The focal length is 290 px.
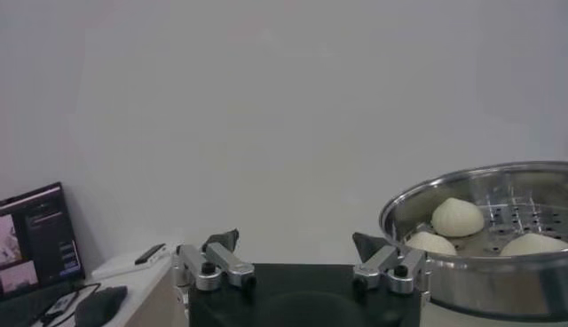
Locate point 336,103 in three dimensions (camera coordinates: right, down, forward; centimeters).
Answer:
(11.8, -14.0, 67.1)

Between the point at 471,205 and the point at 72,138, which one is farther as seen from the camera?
the point at 72,138

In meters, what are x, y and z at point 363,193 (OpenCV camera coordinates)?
(0.188, 0.069, 0.704)

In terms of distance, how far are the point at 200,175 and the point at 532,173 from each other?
662 mm

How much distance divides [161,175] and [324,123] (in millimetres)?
423

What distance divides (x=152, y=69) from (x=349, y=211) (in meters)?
0.583

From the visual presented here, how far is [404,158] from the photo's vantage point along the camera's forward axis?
0.683 metres

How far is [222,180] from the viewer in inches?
28.47

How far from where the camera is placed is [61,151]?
74.1 cm

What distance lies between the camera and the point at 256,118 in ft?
2.269

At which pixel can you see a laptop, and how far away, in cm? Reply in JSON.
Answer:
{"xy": [35, 235], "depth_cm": 74.5}

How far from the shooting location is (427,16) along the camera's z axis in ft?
2.046

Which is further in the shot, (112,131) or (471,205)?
(112,131)

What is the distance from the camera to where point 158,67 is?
688 millimetres

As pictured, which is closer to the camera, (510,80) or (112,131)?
(510,80)

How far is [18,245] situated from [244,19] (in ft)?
2.653

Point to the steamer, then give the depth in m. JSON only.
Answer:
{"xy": [479, 276], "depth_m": 0.302}

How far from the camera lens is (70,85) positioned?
711mm

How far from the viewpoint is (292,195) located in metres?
0.717
